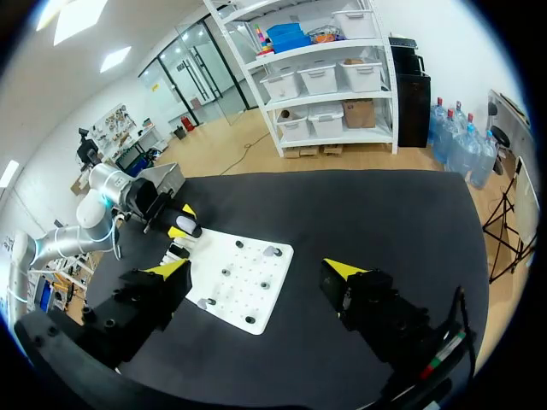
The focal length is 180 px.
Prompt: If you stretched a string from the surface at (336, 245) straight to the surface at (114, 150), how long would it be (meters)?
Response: 4.511 meters

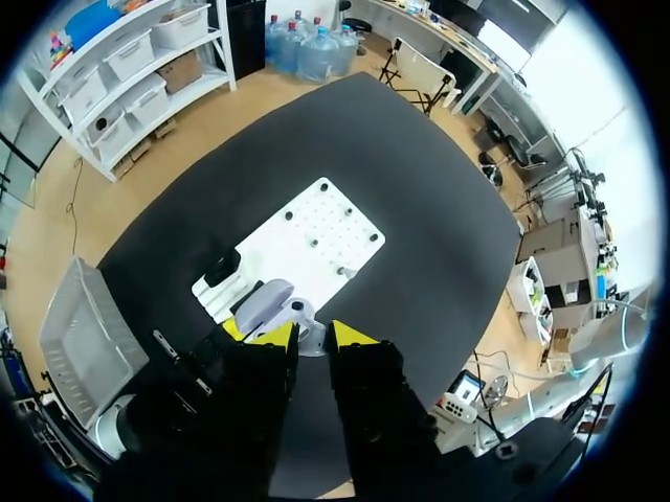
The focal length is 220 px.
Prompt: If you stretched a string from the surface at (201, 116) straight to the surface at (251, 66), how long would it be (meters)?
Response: 0.612 meters

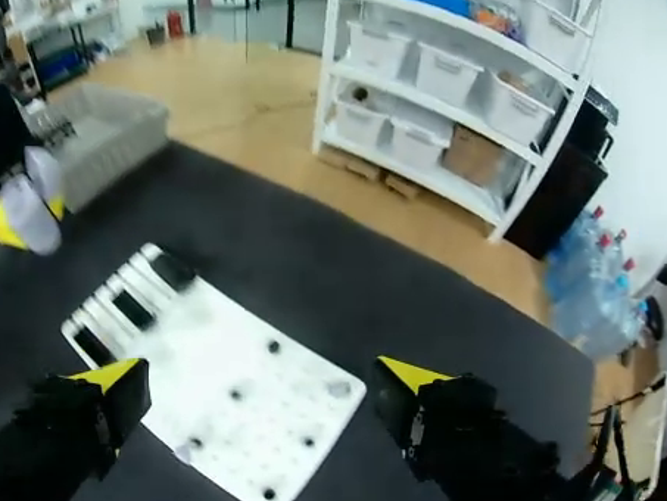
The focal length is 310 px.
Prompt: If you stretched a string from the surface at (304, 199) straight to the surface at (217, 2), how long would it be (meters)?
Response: 4.149 meters

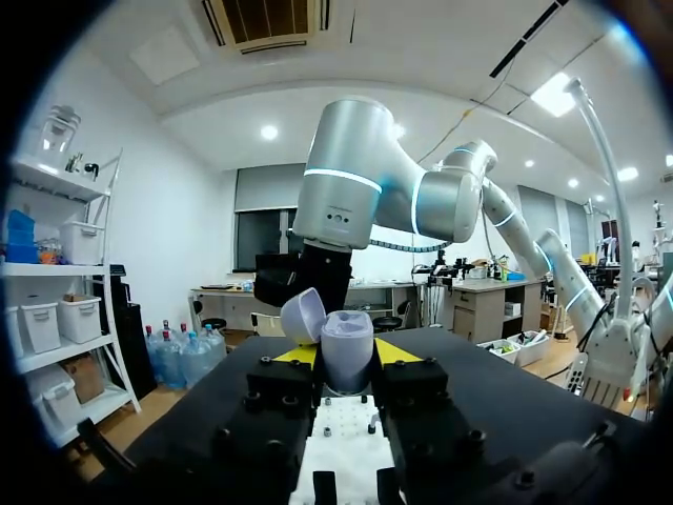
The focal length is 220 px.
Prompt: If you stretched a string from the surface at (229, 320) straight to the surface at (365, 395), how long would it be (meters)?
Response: 2.971 meters

